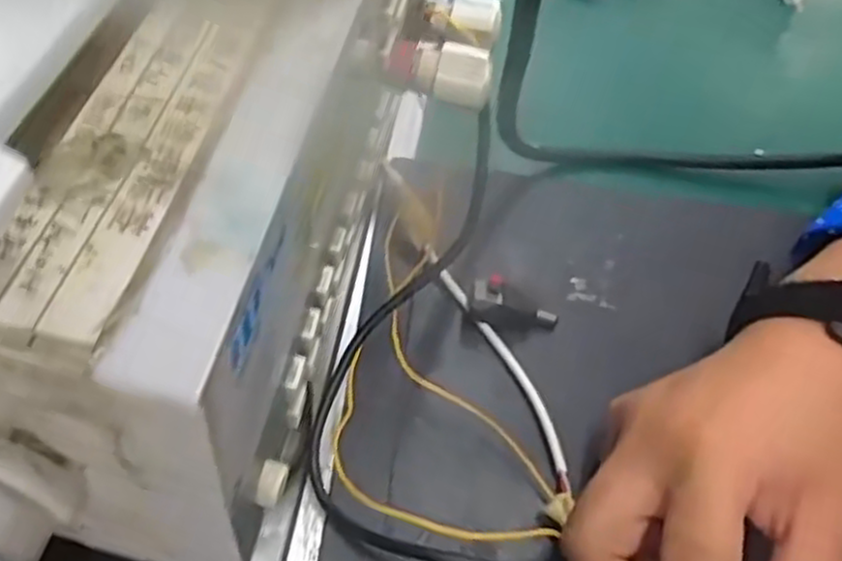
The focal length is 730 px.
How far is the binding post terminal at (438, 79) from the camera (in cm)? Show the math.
Opposite edges: (386, 56), (491, 84)
Real size ~ 3.6 cm
Size in pixels = sqrt((491 - 386)**2 + (84 - 56)**2) = 109 px
Depth = focal length * real size / size in pixels = 730 * 3.6 / 109 = 24.1 cm
